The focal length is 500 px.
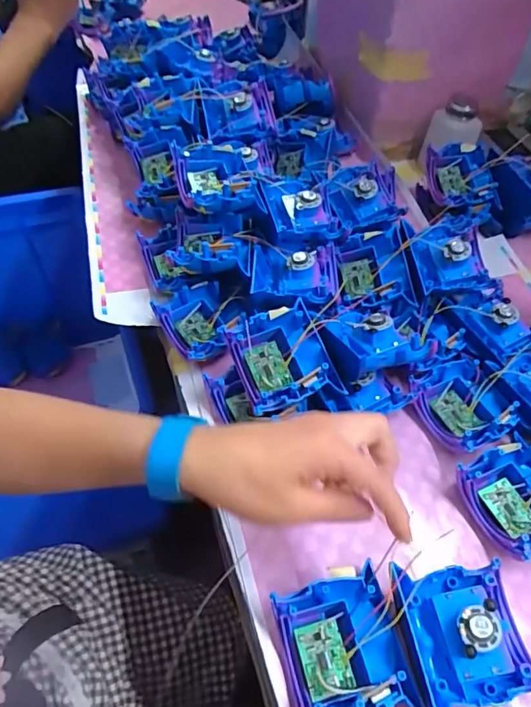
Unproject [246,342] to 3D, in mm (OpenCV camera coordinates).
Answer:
(-16, -10, 431)

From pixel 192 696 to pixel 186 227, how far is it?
49.2 centimetres

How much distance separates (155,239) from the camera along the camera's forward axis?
1.830 ft

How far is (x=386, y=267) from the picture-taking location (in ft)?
1.68

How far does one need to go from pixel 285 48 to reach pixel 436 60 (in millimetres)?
298

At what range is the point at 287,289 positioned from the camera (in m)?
0.48

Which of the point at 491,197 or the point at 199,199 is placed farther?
the point at 491,197

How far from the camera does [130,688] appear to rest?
48.8cm

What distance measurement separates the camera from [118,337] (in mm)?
1051

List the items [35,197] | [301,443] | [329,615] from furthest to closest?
1. [35,197]
2. [329,615]
3. [301,443]

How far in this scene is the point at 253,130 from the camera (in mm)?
592

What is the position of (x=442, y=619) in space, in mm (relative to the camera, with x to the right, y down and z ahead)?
(121, 181, 335)

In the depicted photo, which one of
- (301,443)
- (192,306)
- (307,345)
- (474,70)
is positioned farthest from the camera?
(474,70)

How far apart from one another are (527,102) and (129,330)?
80.1cm

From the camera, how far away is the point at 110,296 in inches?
21.10

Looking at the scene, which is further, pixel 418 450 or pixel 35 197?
pixel 35 197

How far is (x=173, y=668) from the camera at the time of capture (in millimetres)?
528

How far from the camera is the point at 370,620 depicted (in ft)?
1.09

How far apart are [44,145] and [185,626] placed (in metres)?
0.94

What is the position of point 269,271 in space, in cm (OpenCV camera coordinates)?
(0.5, -8.5, 51.7)

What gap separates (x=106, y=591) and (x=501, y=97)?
80.9 cm

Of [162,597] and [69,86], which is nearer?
[162,597]

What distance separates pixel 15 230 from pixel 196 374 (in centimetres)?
53.8
